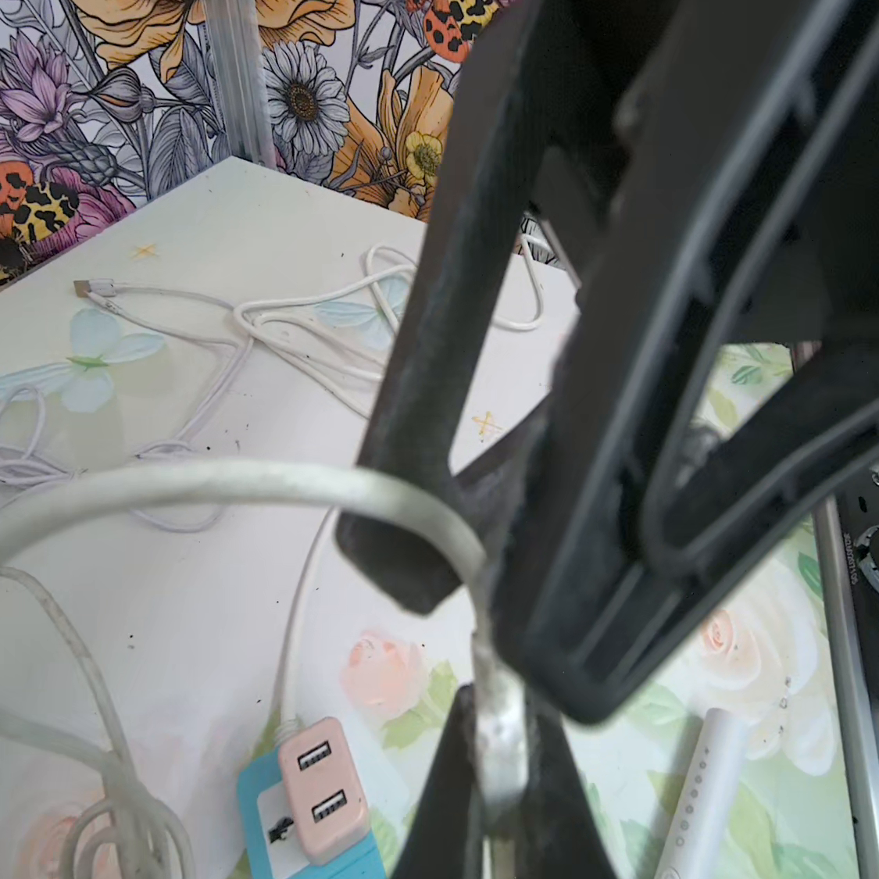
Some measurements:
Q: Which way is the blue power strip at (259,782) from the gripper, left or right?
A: Left, no doubt.
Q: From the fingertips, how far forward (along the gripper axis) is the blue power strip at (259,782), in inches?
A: The blue power strip at (259,782) is 3.3in ahead.
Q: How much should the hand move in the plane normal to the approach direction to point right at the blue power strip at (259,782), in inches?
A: Shift 4.5in to the left and 6.3in down.
